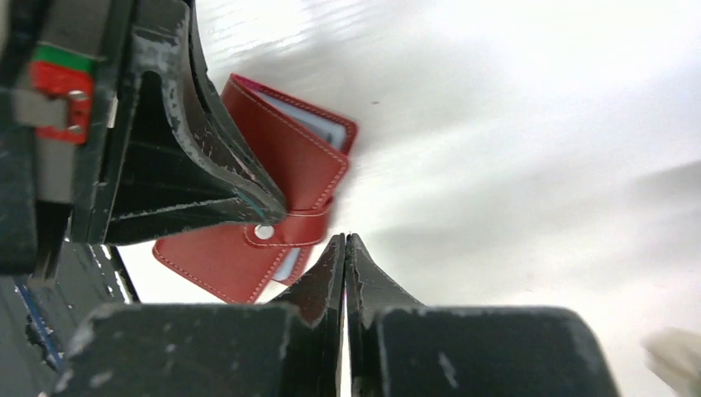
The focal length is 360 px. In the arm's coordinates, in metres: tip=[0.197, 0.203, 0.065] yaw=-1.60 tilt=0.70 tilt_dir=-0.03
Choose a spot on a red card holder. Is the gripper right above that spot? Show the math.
Red card holder: pixel (230, 256)
Going straight down, the gripper lands at: (345, 209)
Gap right in the picture ≈ -0.062 m
Gap up in the picture ≈ -0.022 m
Picture right, in the arm's axes = (cos(yaw), sin(yaw)) = (cos(-1.60), sin(-1.60)) = (-0.029, -1.000)
Picture up, in the arm's axes = (-sin(yaw), cos(yaw)) = (1.000, -0.029)
Move = gap right * picture right + gap up * picture up = -0.062 * (-0.029, -1.000) + (-0.022) * (1.000, -0.029) = (-0.020, 0.063) m
Target = tip + move = (0.197, 0.203) + (-0.020, 0.063) = (0.177, 0.266) m
Length of the move = sqrt((-0.020)^2 + 0.063^2) = 0.066 m
Lined up (within 0.02 m)? 0.066 >= 0.02, so no
